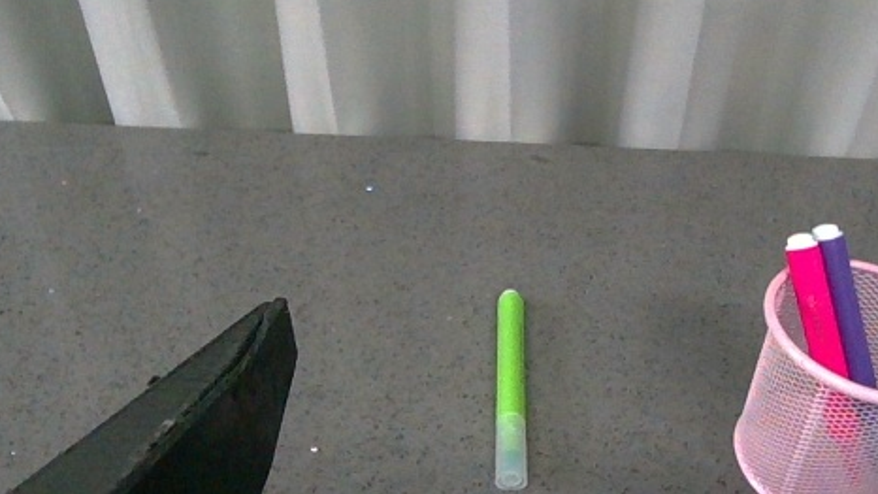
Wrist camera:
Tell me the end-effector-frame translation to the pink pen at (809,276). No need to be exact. Right 12 cm, down 13 cm and forward 18 cm.
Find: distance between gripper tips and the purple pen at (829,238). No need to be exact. 26 cm.
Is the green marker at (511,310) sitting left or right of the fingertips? Left.
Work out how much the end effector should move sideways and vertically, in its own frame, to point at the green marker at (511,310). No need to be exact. Left 2 cm and down 23 cm.
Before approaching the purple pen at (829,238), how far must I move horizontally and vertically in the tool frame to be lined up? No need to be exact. Right 12 cm and down 12 cm.
